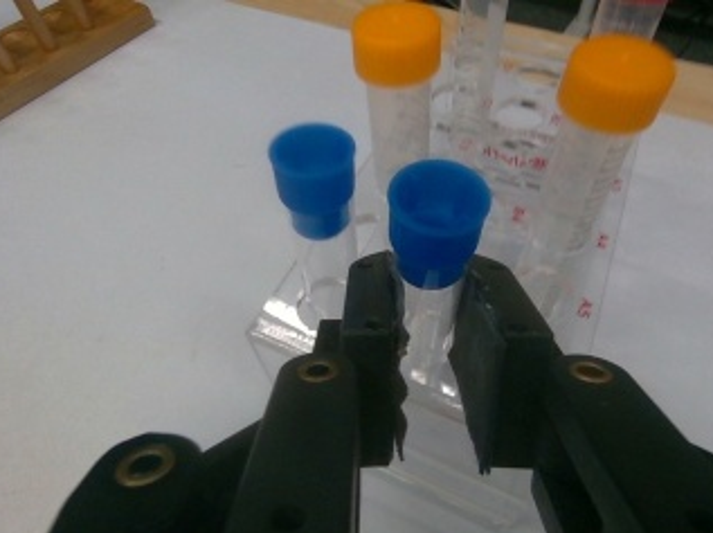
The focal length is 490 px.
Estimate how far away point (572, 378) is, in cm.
6.9
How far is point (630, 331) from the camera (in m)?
0.197
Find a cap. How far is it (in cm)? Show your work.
Location: (439, 194)
Edge pixels: (439, 160), (439, 286)
Span in the image = 286 − 160 = 126 px
Actual span ≈ 1.9 cm
Distance from the camera = focal length × actual span ÷ span in the image = 490 × 1.9 ÷ 126 = 7.4 cm
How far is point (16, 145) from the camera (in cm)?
28.6
